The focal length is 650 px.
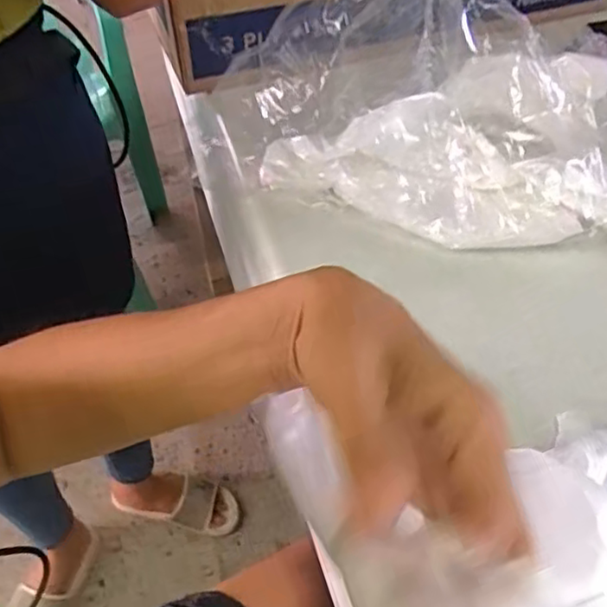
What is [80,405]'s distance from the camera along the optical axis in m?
0.310

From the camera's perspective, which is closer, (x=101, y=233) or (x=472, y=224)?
(x=472, y=224)

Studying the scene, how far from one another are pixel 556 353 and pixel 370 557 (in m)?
0.363

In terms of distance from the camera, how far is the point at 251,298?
0.929 ft

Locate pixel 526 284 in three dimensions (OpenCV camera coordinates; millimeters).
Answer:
(181, -15, 529)

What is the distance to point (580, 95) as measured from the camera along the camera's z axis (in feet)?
1.971

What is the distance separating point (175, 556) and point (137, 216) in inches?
42.96

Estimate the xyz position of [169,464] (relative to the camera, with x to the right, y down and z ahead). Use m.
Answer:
(-0.292, 0.352, 1.411)

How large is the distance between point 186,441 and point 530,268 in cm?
103.6

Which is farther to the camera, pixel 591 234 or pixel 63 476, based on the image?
pixel 63 476

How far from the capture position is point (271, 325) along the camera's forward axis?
0.277 m

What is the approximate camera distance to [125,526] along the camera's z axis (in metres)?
1.308

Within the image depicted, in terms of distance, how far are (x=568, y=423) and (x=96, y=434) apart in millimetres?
315

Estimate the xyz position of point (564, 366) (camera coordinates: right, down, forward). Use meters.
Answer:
(0.192, 0.047, 0.478)

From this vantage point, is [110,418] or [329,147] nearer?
[110,418]

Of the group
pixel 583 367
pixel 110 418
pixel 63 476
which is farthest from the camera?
pixel 63 476

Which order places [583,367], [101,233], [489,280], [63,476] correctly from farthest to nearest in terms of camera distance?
[63,476]
[101,233]
[489,280]
[583,367]

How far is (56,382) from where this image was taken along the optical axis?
31.8cm

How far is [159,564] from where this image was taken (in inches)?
50.45

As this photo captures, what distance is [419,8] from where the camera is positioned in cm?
44.5

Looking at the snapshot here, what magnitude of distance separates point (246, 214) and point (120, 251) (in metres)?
0.332

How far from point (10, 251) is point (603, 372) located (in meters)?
0.621

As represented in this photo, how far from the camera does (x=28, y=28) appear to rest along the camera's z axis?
0.508 m
